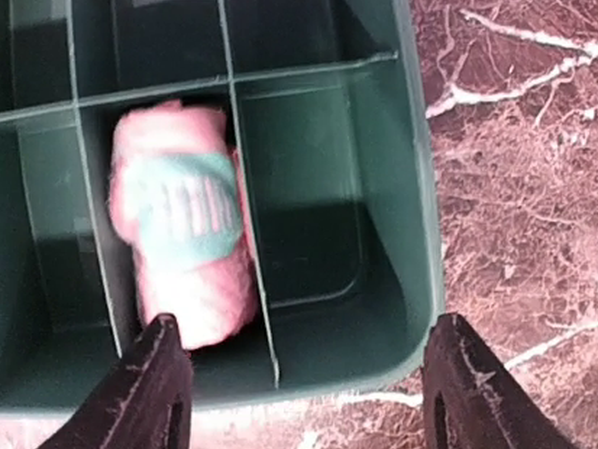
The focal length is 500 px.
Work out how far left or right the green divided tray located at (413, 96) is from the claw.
right by 1.4 in
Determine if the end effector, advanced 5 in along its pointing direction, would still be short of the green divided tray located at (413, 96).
no
